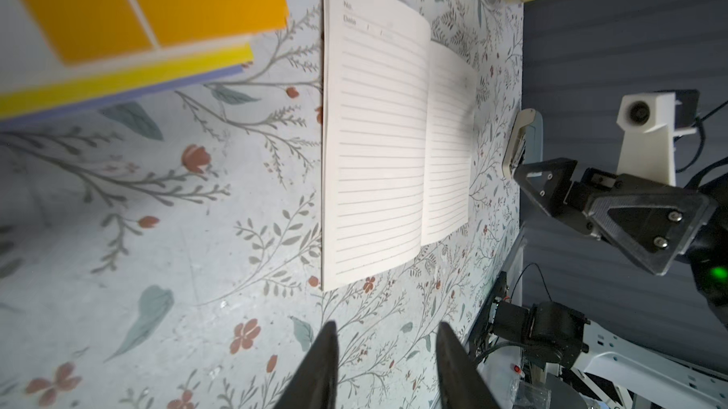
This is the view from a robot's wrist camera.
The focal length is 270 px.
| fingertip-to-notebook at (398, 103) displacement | Right by 0.011 meters; up by 0.038 meters; forward by 0.183 meters |
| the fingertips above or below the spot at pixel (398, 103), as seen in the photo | Below |
